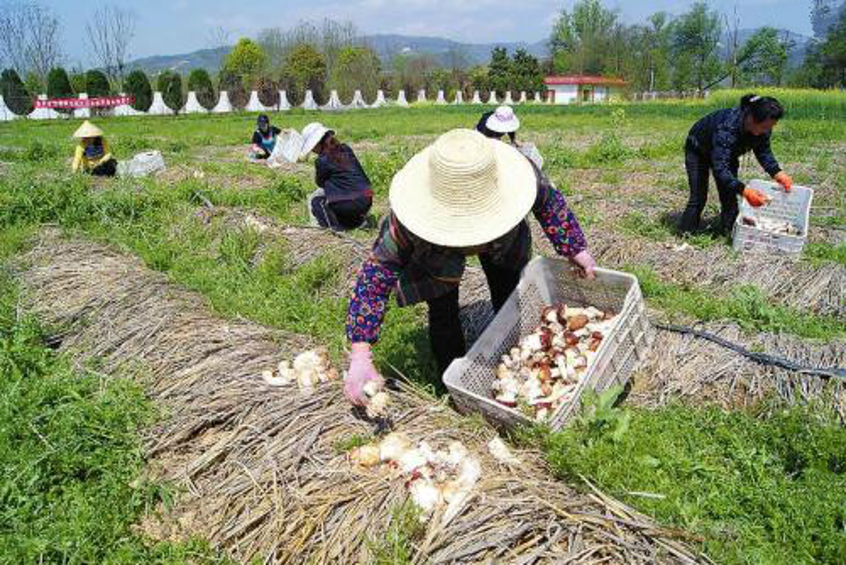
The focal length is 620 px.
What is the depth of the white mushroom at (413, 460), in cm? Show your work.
Edges: (397, 467), (424, 453)
Actual size ≈ 11.1 cm
Size in pixels = √((424 - 397)² + (467 - 453)²) = 30 px
Distance from the camera = focal length × actual size / size in pixels = 620 × 11.1 / 30 = 229.4 cm
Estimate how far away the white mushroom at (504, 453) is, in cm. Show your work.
Edges: (493, 437), (515, 465)
Actual size ≈ 13.5 cm
Size in pixels = √((515 - 493)² + (465 - 437)²) = 36 px
Distance from the camera = focal length × actual size / size in pixels = 620 × 13.5 / 36 = 232.5 cm
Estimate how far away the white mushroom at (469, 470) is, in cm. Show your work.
Edges: (469, 457), (469, 487)
Actual size ≈ 11.0 cm
Size in pixels = 487 - 457 = 30 px
Distance from the camera = focal length × actual size / size in pixels = 620 × 11.0 / 30 = 227.3 cm
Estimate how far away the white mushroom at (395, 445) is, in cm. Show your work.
Edges: (379, 444), (411, 444)
Actual size ≈ 12.6 cm
Size in pixels = 411 - 379 = 32 px
Distance from the camera = focal length × actual size / size in pixels = 620 × 12.6 / 32 = 244.1 cm
